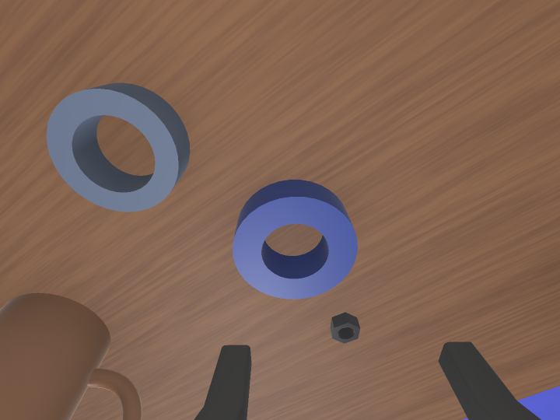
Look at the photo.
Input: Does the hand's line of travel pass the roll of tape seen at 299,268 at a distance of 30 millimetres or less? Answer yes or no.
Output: yes
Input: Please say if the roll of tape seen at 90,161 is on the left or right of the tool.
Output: left
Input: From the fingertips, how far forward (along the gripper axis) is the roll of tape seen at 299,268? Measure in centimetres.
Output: 5.9 centimetres
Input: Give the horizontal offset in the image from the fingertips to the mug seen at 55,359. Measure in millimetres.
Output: 137 millimetres left
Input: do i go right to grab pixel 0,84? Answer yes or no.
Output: no
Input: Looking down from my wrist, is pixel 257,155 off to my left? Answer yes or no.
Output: yes
